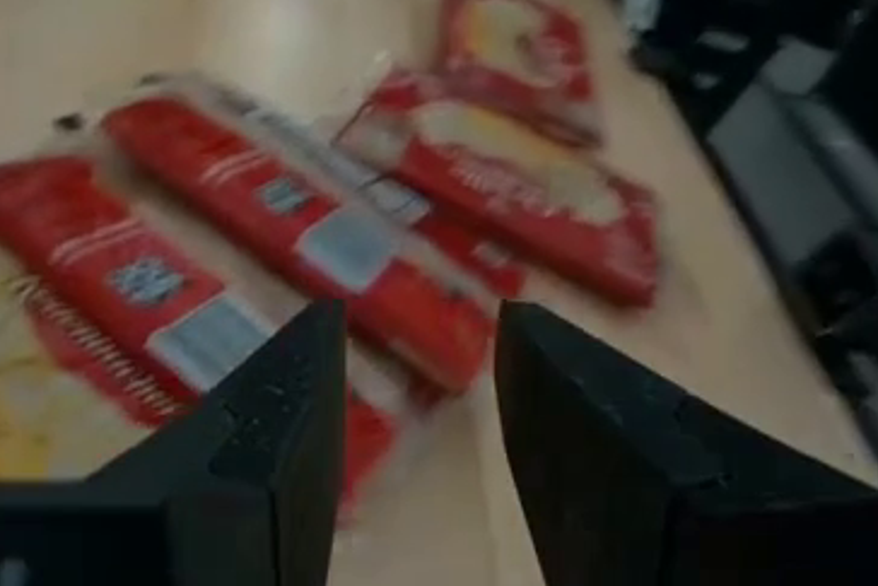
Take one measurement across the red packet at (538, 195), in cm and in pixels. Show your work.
True size ≈ 16.6 cm
Edge pixels: (366, 105), (658, 259)
Apparent size = √((658 - 366)² + (259 - 105)²) = 330 px
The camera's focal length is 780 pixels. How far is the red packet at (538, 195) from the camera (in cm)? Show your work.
Distance from the camera = focal length · true size / apparent size = 780 · 16.6 / 330 = 39.2 cm
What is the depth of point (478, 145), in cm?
41.3
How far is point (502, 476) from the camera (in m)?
0.273
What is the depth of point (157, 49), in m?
0.386
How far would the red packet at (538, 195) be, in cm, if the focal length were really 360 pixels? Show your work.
Distance from the camera = focal length · true size / apparent size = 360 · 16.6 / 330 = 18.1 cm
